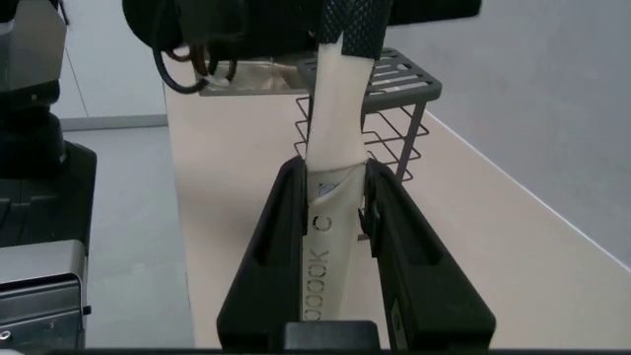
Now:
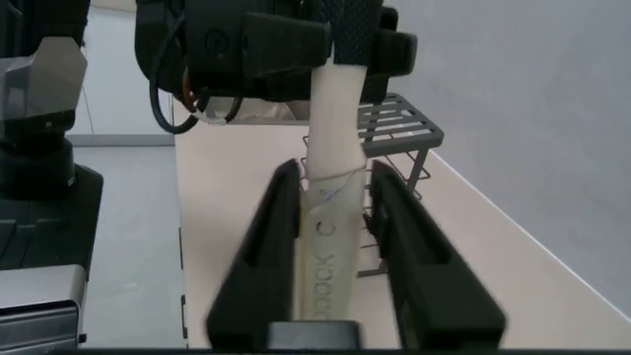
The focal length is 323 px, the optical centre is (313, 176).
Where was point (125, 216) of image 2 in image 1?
[124, 198]
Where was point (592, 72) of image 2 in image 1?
[594, 23]
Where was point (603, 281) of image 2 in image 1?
[602, 236]
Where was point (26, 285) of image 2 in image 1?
[24, 261]
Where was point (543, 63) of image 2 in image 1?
[544, 18]
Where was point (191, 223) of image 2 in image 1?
[188, 194]
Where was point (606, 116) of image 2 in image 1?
[609, 70]
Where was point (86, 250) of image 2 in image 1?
[83, 227]
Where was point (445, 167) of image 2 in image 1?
[443, 131]
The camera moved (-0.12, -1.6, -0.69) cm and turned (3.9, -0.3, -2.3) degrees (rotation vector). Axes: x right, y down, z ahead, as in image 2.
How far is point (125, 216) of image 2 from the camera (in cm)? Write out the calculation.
Match in image 1: (124, 198)
Lens distortion: small
Without the rotation = (124, 198) rotated by (-3.9, 0.3, 2.3) degrees = (124, 212)
Parallax in y = 212 − 216 = -4 px, too small to triangulate
Estimated depth ≈ 135.4 cm
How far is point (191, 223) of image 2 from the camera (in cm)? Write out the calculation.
Match in image 1: (188, 194)
Lens distortion: small
Without the rotation = (188, 194) rotated by (-3.9, 0.3, 2.3) degrees = (188, 211)
Parallax in y = 211 − 223 = -12 px
Pixels from centre = 211 − 176 = 35 px
Depth = (focal length × move down − pixels from centre × move ahead) ÷ parallax = (323 × (-1.6) − 35 × (-0.69)) ÷ (-12) = (-516.8 − (-24.15)) ÷ (-12) = -492.65 ÷ (-12) = 41.1 cm
